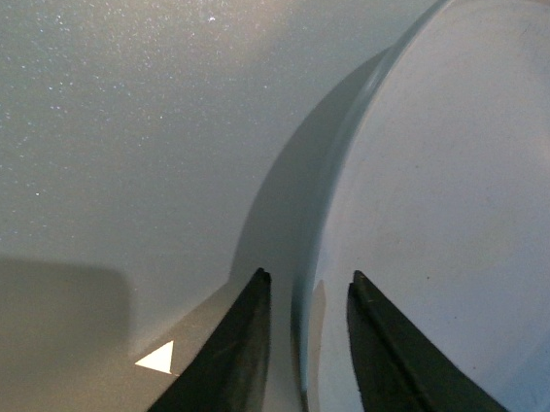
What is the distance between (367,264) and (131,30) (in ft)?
0.296

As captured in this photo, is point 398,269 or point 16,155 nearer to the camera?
point 16,155

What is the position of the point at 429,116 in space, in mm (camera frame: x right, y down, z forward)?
(49, -29, 122)

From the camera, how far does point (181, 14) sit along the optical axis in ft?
0.312

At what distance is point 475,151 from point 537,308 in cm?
8.4

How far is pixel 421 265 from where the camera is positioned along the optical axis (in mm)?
128

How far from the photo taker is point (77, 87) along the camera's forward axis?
88mm

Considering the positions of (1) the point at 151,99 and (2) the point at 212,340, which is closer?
(2) the point at 212,340

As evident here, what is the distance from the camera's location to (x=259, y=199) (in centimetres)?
11.1

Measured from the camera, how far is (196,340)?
0.109 meters

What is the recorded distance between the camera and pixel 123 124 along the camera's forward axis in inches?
3.67

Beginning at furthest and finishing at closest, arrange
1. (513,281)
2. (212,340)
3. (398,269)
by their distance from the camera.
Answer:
(513,281) → (398,269) → (212,340)

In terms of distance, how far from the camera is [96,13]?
3.45 inches

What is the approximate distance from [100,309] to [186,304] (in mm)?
22

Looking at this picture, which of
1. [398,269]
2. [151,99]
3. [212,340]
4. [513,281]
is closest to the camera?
[212,340]

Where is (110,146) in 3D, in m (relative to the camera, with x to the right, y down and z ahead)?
(-0.039, -0.014, 0.093)

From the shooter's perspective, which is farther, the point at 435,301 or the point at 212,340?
the point at 435,301

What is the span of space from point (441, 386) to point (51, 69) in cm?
10.0

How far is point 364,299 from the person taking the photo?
88 millimetres

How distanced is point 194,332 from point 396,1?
11.7cm

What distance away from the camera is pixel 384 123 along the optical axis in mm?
115

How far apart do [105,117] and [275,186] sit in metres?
0.048

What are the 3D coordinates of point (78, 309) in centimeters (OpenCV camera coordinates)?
(-4.8, 2.6, 9.5)
